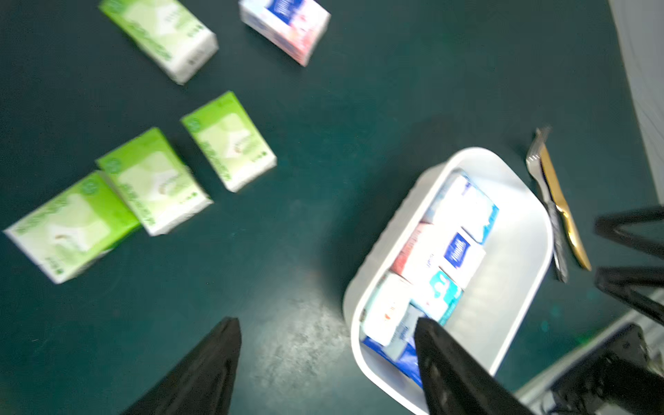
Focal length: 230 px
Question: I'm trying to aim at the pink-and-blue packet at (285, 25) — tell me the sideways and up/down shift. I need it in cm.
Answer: 4.2 cm to the left, 13.0 cm up

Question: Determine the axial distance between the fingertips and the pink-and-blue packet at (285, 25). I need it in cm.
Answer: about 21.6 cm

